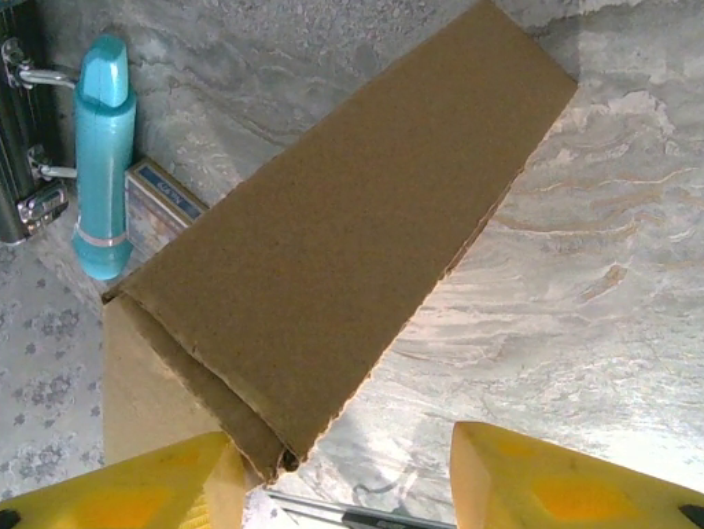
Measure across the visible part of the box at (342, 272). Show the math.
Actual size ≈ 4.1 cm
Opposite edges: (260, 172), (394, 335)
Size in the image = √((394 − 260)² + (335 − 172)²) = 211 px
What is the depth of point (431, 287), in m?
0.107
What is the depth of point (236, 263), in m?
0.098
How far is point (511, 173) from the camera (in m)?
0.128
